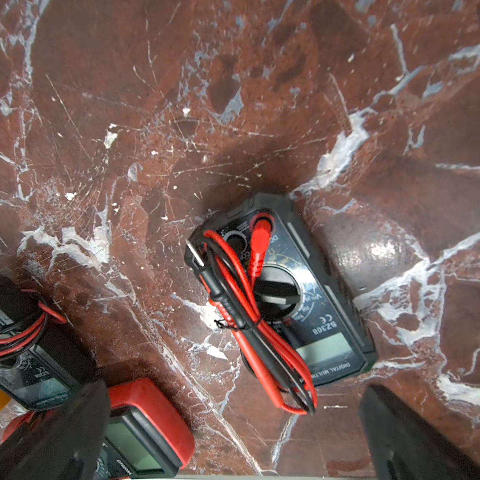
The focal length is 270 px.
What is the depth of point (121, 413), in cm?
21.2
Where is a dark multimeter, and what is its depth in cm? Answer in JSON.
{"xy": [303, 302], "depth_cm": 14.6}
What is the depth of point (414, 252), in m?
0.154
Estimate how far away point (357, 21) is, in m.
0.120
